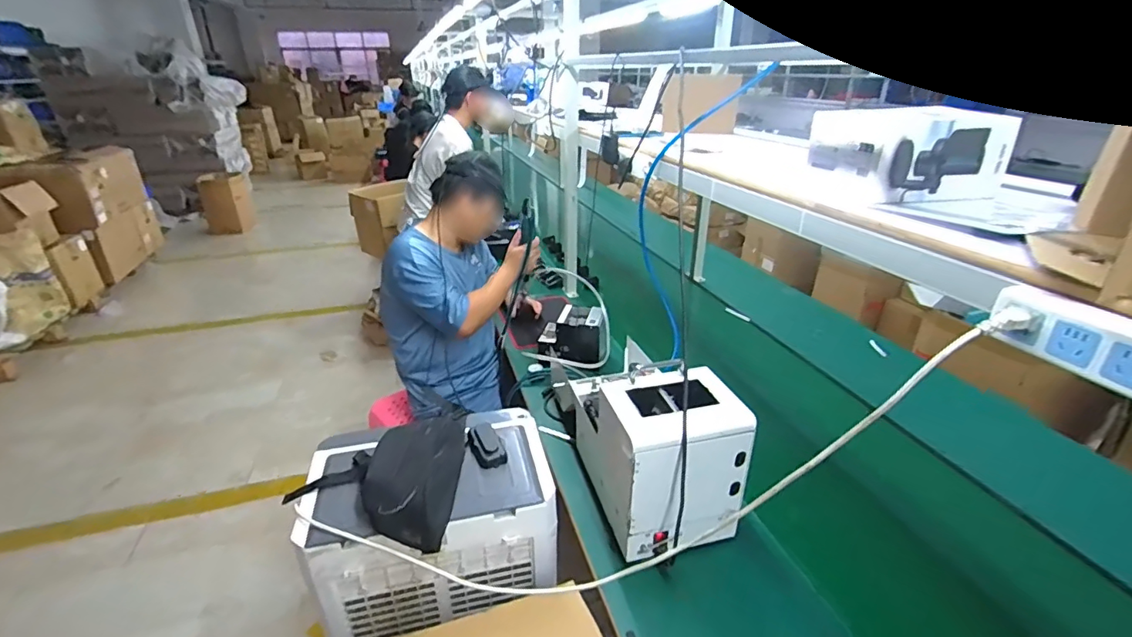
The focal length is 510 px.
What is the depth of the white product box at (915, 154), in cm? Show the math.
Edge pixels: (807, 154), (1012, 154)
Real size ~ 31.9 cm
Apparent size = 1012 - 807 = 205 px
Depth = focal length * real size / apparent size = 510 * 31.9 / 205 = 79.4 cm
